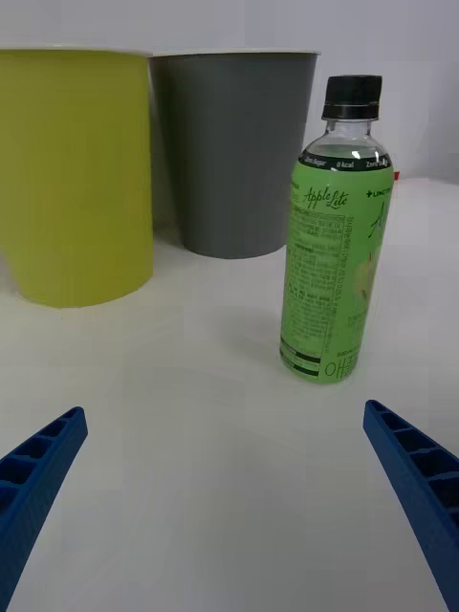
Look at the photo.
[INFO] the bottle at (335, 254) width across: 61 millimeters
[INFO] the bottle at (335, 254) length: 201 millimeters
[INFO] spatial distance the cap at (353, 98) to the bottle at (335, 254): 87 millimeters
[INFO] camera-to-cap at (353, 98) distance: 203 millimeters
